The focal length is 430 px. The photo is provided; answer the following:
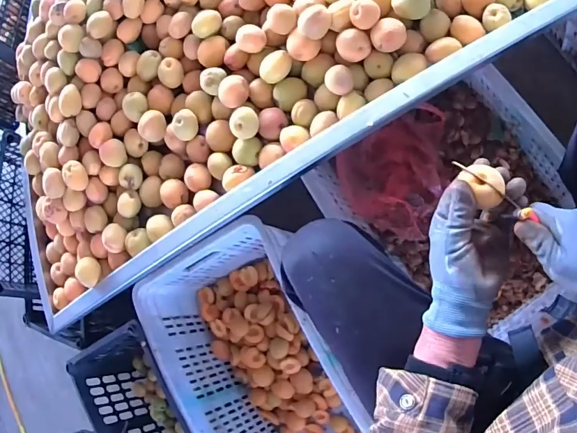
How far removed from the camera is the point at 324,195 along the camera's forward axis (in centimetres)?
71.4

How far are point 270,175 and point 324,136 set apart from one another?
81 millimetres

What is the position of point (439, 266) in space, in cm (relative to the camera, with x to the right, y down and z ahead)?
(13.4, 4.8, 37.4)

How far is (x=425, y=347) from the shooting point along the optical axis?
0.384m

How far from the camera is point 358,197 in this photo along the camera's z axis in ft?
2.418

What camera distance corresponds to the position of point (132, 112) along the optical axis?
0.617 metres

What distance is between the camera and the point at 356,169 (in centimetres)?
73.1

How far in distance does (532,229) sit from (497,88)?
352 mm

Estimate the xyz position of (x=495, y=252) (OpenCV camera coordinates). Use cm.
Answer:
(19.2, 3.9, 37.2)

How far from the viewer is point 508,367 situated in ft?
1.239

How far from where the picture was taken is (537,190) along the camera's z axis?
713 mm

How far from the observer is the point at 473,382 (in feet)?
1.201

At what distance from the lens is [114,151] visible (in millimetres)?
610

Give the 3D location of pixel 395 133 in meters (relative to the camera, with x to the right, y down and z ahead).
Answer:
(0.196, -0.154, 0.760)
